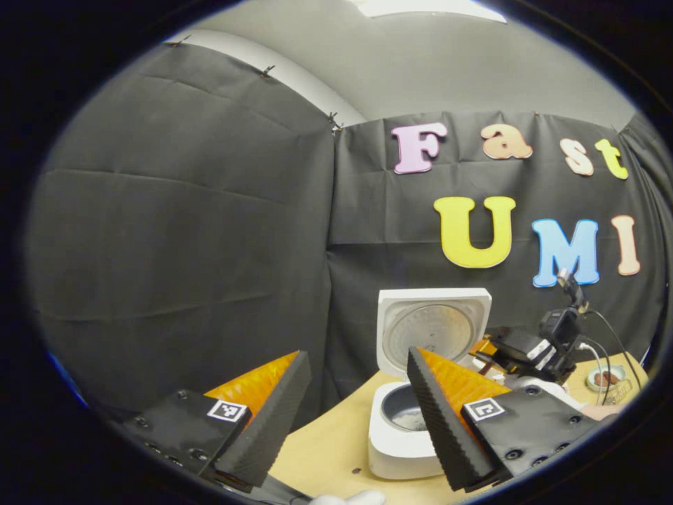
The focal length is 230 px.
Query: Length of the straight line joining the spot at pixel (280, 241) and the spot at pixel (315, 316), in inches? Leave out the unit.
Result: 16.9
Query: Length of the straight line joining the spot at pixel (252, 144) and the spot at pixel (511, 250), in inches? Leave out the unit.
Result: 46.3
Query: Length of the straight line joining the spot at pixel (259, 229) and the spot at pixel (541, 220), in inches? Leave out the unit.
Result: 45.8
